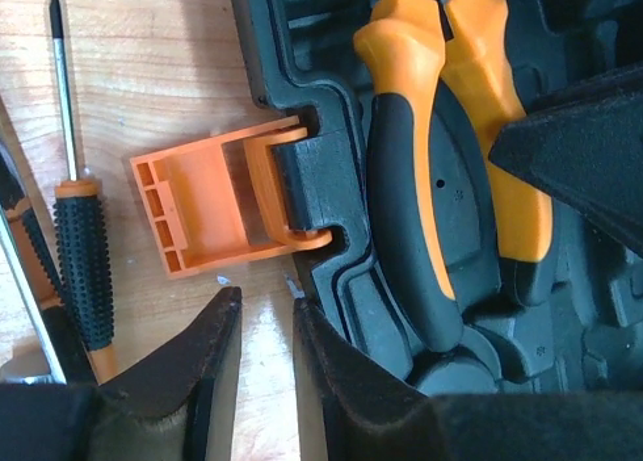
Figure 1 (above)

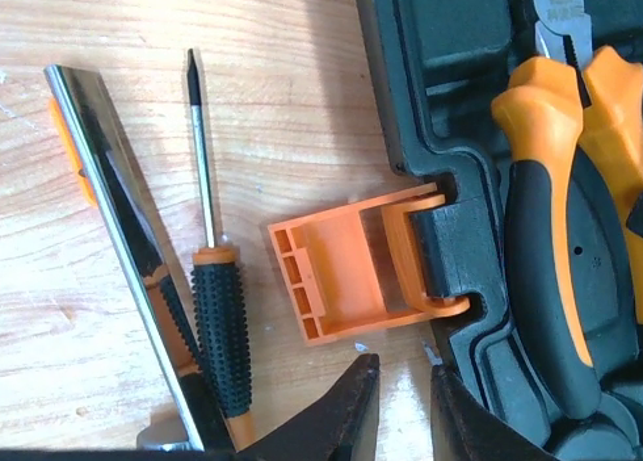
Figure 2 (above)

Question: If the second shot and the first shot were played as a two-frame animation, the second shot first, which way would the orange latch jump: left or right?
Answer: Left.

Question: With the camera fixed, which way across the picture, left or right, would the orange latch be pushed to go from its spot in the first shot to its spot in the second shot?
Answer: Right.

